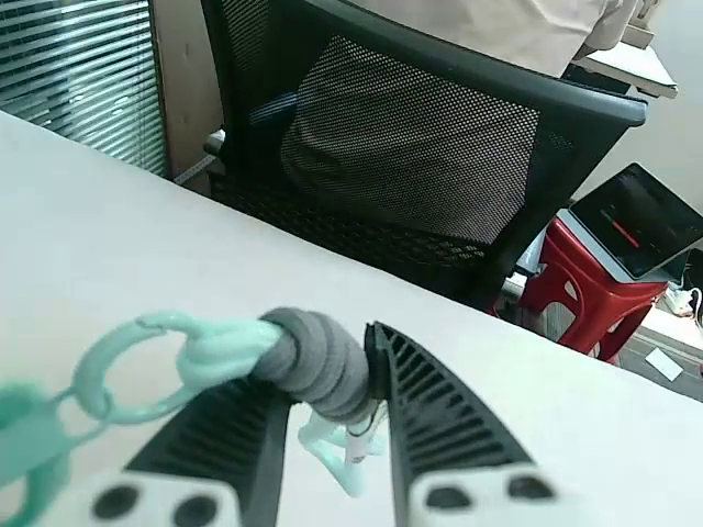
Please compare the surface at (31,382) and the surface at (148,497) and say which is nearer to the camera. -> Going with the surface at (148,497).
please estimate depth for the surface at (314,288) -> About 403 millimetres from the camera.
The surface at (302,347) to the surface at (314,288), how far? -> I get 293 millimetres.
depth of the surface at (20,272) -> Somewhere near 334 millimetres.
Tell me the distance from the camera to the surface at (302,347). -> Its depth is about 112 millimetres.
